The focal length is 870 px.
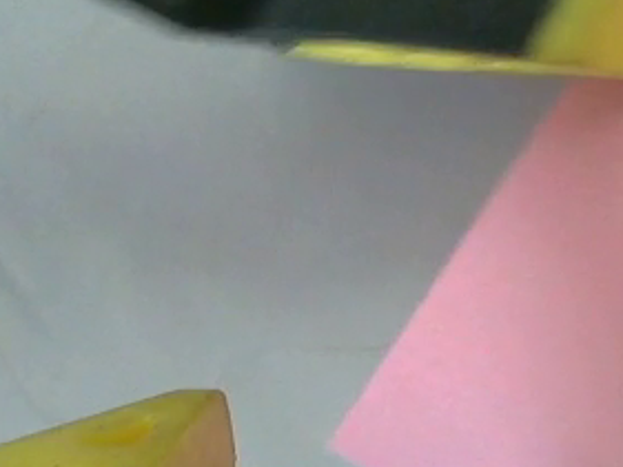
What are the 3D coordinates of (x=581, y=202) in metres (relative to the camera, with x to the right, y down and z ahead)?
(0.044, -0.005, 0.138)

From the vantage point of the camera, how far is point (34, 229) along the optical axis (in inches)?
10.69

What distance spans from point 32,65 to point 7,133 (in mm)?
23

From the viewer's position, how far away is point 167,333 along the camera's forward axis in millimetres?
231

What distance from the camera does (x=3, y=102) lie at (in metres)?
0.296

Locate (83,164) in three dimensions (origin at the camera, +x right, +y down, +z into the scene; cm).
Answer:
(-6.5, -2.1, 26.5)

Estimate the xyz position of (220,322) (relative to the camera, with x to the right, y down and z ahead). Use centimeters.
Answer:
(-2.1, 2.1, 22.1)

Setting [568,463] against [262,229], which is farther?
[262,229]

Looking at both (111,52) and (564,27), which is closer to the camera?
(564,27)

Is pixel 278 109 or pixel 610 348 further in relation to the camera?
pixel 278 109

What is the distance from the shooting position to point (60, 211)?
266 mm

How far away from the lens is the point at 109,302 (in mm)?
246

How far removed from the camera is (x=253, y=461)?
0.680ft

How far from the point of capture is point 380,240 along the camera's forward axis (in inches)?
7.81

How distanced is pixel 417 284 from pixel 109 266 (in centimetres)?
9.7

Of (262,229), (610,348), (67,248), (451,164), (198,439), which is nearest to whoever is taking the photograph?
(198,439)

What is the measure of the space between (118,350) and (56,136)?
74 millimetres

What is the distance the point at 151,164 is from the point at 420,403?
12.8cm

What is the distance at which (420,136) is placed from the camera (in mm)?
197

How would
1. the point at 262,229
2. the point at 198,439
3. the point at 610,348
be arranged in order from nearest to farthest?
the point at 198,439 < the point at 610,348 < the point at 262,229

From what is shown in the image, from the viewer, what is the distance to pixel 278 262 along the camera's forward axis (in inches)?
8.44

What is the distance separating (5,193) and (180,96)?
72 millimetres

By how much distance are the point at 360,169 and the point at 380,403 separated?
7.2 cm
